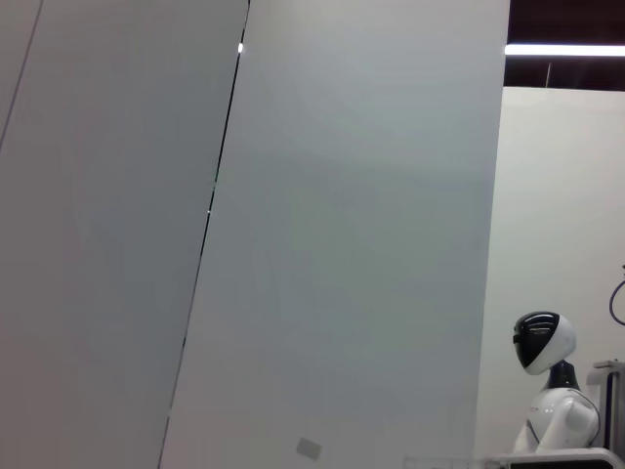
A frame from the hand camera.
Is the spot at (68, 70) at a shallower depth than the spot at (220, 282)? (yes/no) Yes.
In this picture, how far from the camera is the spot at (602, 400)? Approx. 74.0 inches.
What's the range from the camera to the spot at (134, 87)? Approx. 26.2 inches.
Distance of the spot at (499, 81) from the lens? Approx. 33.5 inches.
Along the viewing direction, how far away is the spot at (472, 142)? Approx. 32.9 inches.
Could you work out the distance between the spot at (134, 87) and the spot at (220, 282)? Approx. 12.0 inches.
